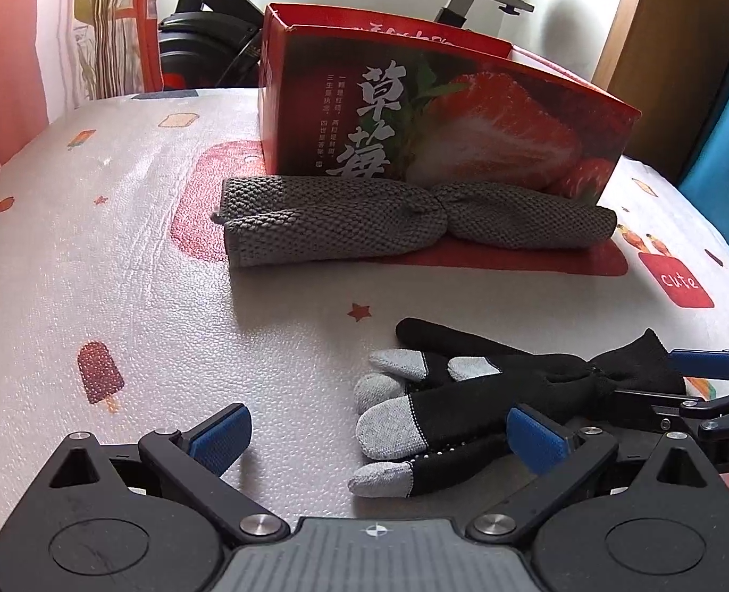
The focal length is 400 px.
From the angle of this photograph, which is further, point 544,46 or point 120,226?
point 544,46

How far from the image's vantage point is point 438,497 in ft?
0.49

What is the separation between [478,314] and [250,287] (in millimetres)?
135

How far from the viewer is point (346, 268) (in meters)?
0.24

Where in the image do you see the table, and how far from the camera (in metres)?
[118, 275], 0.208 metres

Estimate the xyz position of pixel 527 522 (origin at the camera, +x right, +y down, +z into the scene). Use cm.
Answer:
(2.8, 3.9, 5.6)

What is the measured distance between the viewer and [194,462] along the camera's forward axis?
0.08 meters

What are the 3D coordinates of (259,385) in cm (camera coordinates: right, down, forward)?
(-4.9, 4.1, 17.7)

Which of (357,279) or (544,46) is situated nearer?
(357,279)

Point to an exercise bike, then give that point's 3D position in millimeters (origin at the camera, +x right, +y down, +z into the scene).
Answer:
(215, 25), at (-341, -616, 701)

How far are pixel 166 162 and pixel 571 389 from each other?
1.137 feet

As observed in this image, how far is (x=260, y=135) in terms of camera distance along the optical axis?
35.7cm

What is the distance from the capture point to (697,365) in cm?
19.4

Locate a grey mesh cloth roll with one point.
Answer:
[411,221]

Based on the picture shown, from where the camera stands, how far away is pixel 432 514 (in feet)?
0.47

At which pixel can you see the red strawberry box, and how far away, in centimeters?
[438, 115], 24.2 centimeters

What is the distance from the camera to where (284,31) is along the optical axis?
18.3cm

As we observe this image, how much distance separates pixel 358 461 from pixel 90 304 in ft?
0.56

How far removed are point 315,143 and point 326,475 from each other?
19.0 centimetres

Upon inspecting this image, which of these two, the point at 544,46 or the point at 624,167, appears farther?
the point at 544,46

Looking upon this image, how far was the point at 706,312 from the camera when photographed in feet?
0.95
